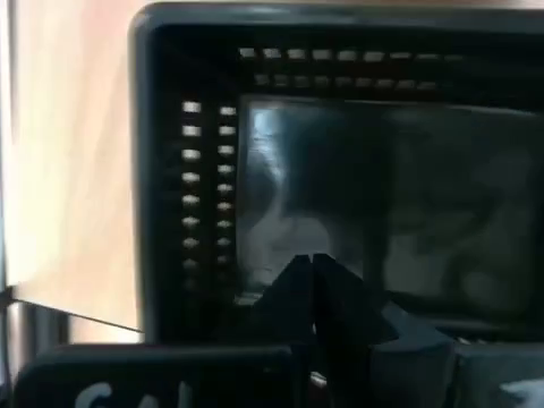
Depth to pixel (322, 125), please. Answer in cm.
15
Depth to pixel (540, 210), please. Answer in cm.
15
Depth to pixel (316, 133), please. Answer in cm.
15
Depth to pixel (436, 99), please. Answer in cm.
14
